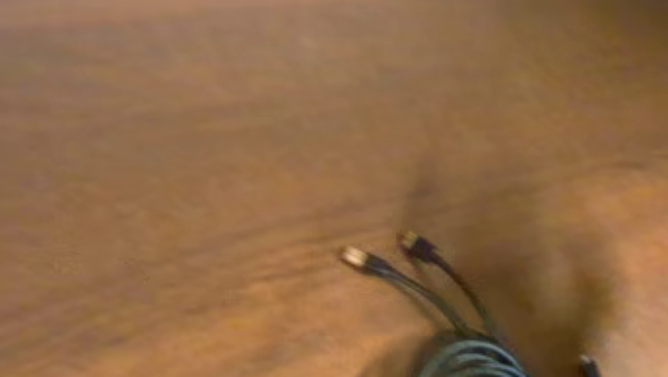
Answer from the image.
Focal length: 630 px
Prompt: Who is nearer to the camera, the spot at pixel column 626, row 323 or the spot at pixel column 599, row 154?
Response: The spot at pixel column 626, row 323 sits closer.

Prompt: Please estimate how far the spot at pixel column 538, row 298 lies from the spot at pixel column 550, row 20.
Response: Approximately 38.6 centimetres.

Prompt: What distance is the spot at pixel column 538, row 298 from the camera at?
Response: Depth: 49.1 centimetres.

